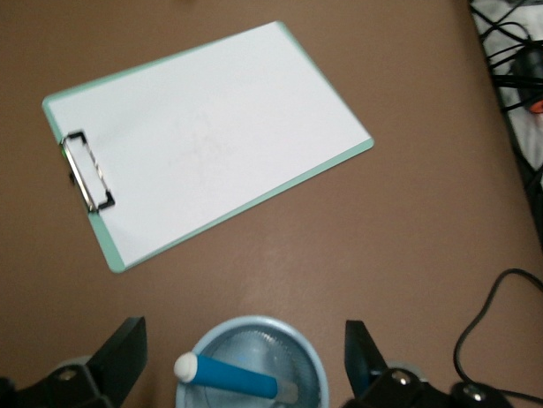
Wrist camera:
Q1. For the marker at (236, 376) and point (70, 385), how much farther from the camera is the first?
A. 10.9 centimetres
B. 18.4 centimetres
A1. A. 10.9 centimetres

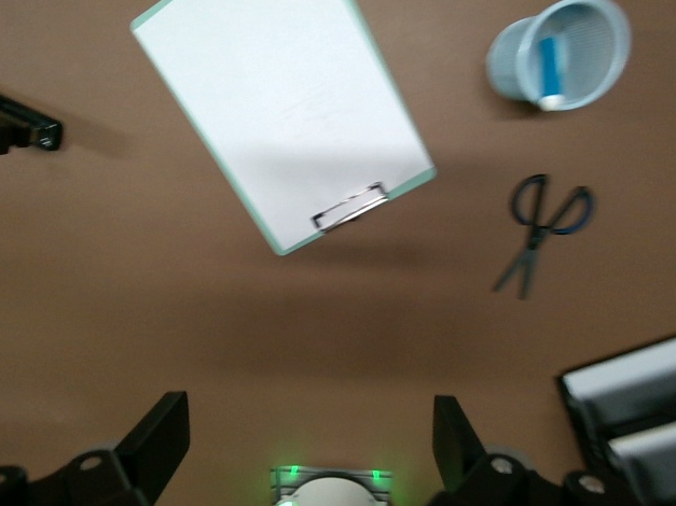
Q2. For point (61, 441) and the cup at (513, 59), how much farther from the camera is the first?
A. 44.0 centimetres
B. 29.8 centimetres
A2. B. 29.8 centimetres

